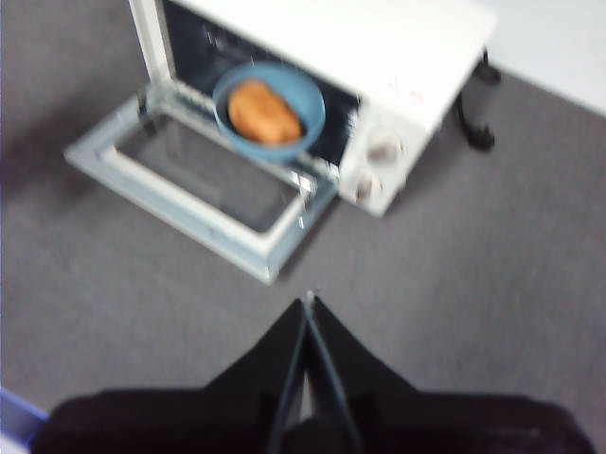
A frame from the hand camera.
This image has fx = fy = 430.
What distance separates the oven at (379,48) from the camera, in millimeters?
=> 424 mm
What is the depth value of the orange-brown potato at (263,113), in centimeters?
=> 45.0 cm
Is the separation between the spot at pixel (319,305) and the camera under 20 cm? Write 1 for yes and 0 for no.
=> 1
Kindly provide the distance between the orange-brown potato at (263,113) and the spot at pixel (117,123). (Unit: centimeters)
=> 21.6 cm
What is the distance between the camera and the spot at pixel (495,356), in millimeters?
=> 509 mm
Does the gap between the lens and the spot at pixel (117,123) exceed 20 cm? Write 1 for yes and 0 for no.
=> 1
